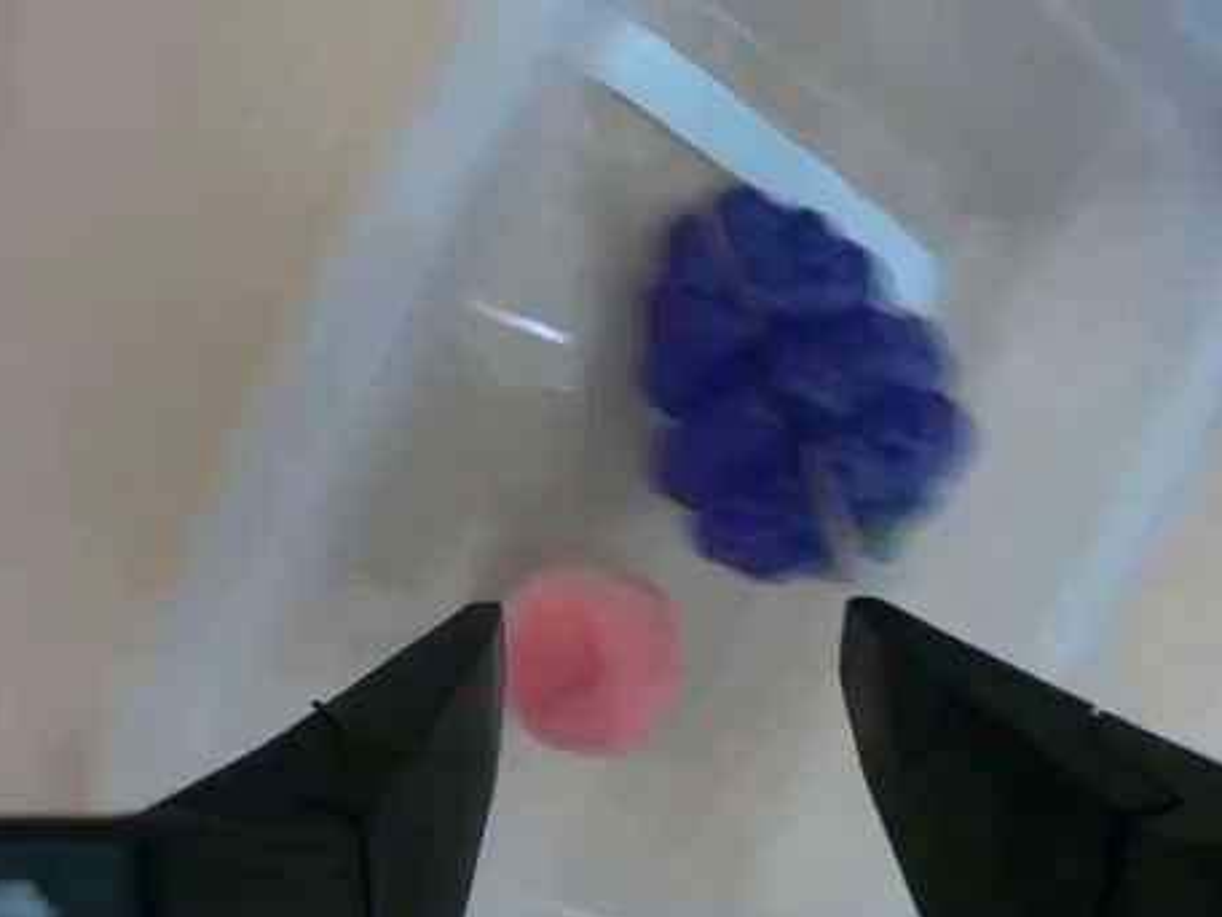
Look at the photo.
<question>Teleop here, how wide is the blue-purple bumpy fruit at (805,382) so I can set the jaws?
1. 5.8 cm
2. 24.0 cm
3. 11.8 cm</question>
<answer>1</answer>
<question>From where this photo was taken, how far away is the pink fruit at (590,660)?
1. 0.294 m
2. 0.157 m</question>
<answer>2</answer>
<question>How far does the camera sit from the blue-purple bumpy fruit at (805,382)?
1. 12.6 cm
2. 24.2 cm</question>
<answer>1</answer>
